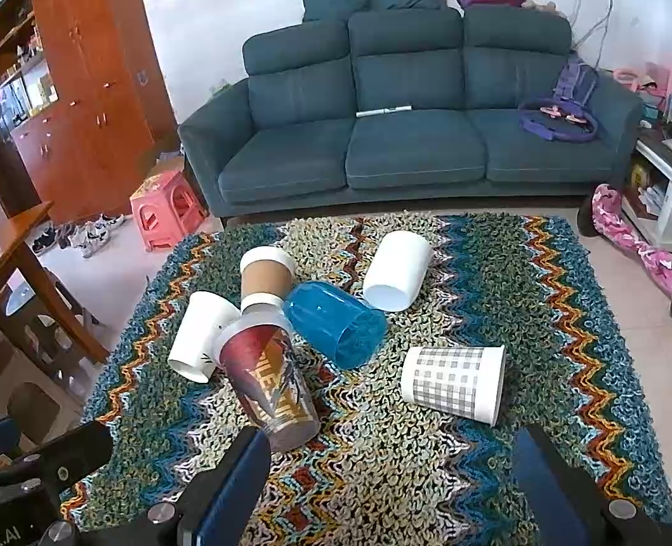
camera-to-point at (266, 282) distance ... 44 cm
d(the point at (354, 46), the point at (120, 230)) ... 183 cm
the point at (176, 191) depth (from camera) ... 193 cm
